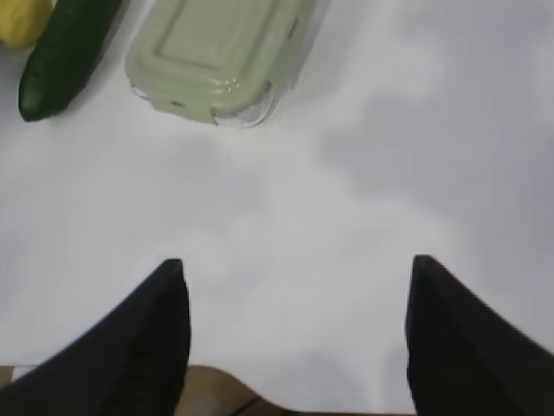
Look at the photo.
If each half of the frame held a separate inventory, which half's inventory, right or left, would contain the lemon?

Left.

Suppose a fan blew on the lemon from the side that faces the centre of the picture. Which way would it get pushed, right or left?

Left.

